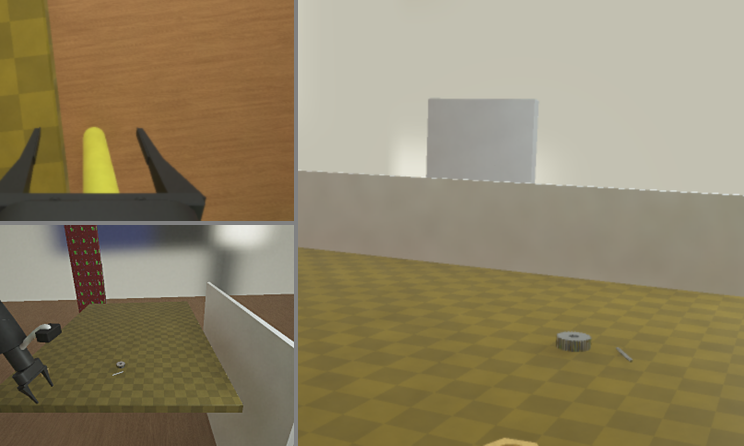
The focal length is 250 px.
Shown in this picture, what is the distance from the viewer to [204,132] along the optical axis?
115.9cm

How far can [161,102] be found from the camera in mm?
1087

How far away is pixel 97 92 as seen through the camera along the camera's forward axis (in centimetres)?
101.2

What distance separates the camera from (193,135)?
3.773ft

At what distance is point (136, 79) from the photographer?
1.040 metres
